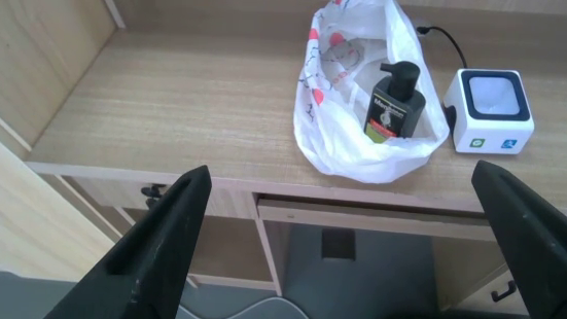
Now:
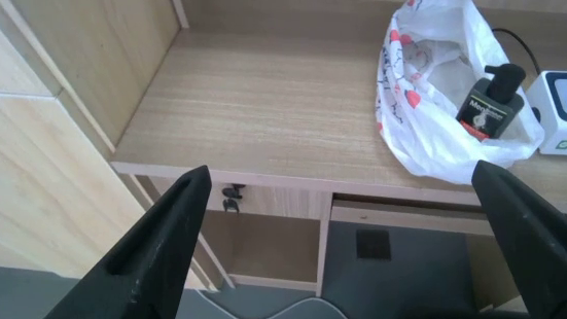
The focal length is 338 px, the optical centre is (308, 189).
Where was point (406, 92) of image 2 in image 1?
[313, 90]
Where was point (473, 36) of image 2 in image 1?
[391, 34]
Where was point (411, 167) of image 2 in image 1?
[319, 166]
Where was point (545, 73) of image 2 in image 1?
[461, 71]
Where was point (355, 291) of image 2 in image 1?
[317, 291]
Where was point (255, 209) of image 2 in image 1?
hidden
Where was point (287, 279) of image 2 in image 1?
[246, 278]
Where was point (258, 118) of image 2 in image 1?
[179, 118]
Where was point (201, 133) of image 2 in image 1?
[119, 133]
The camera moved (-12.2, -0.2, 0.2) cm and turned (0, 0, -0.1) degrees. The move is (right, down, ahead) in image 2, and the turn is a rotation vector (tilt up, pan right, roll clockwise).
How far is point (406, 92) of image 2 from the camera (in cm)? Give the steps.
Same point in image 1: (313, 90)
Lens distortion: small
Corrected for the turn = (313, 90) rotated by (0, 0, 0.1) degrees = (313, 90)
Shift in x = 313 − 406 = -93 px
Pixels from centre = 313 − 308 = 5 px
Depth = (focal length × move right − pixels from centre × move ahead) ÷ shift = (338 × (-12.2) − 5 × 0.2) ÷ (-93) = (-4123.6 − 1) ÷ (-93) = -4124.6 ÷ (-93) = 44.4 cm
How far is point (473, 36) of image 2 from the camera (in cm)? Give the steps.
Same point in image 1: (391, 34)
Lens distortion: small
Corrected for the turn = (391, 34) rotated by (0, 0, 0.1) degrees = (391, 34)
Shift in x = 391 − 473 = -82 px
Pixels from centre = 391 − 308 = 83 px
Depth = (focal length × move right − pixels from centre × move ahead) ÷ shift = (338 × (-12.2) − 83 × 0.2) ÷ (-82) = (-4123.6 − 16.6) ÷ (-82) = -4140.2 ÷ (-82) = 50.5 cm
